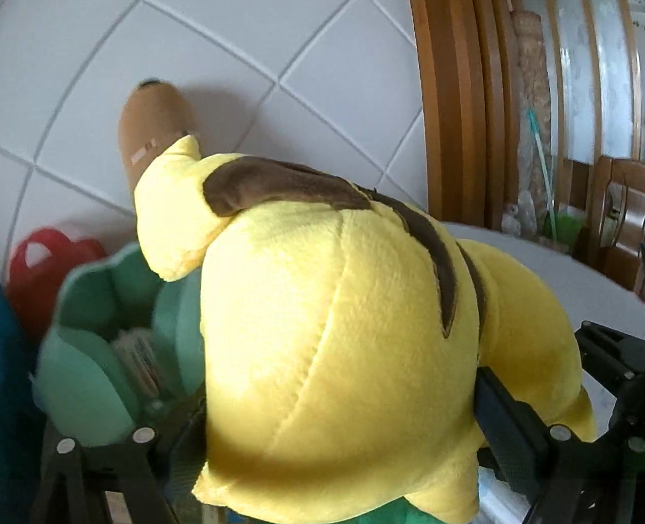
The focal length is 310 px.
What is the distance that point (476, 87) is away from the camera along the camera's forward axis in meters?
0.78

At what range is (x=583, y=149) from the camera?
1.10 m

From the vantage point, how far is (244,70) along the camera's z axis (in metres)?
0.60

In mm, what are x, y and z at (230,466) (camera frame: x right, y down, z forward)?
(-30, 63, 78)

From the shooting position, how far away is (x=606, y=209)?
882 millimetres

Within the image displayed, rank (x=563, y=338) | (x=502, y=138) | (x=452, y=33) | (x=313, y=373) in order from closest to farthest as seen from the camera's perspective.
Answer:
1. (x=313, y=373)
2. (x=563, y=338)
3. (x=452, y=33)
4. (x=502, y=138)

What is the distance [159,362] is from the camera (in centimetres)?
26.3

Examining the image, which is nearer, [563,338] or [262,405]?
[262,405]

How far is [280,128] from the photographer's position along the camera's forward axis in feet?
2.30

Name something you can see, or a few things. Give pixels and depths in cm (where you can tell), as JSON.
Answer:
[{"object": "green soft container", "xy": [92, 362], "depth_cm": 22.2}, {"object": "big yellow plush toy", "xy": [349, 336], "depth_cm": 7.8}, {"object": "white tiled wall", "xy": [249, 19]}, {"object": "red bag", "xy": [47, 256]}]

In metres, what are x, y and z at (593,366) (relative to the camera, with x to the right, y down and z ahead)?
(0.180, 0.067, 0.139)

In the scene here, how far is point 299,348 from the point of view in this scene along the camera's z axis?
0.08 m

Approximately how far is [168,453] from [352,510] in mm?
60

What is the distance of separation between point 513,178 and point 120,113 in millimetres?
1304

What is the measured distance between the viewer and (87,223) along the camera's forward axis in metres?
0.53

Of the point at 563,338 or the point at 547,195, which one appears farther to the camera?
the point at 547,195

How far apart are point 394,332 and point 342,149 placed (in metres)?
0.80

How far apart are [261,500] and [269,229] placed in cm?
8.4
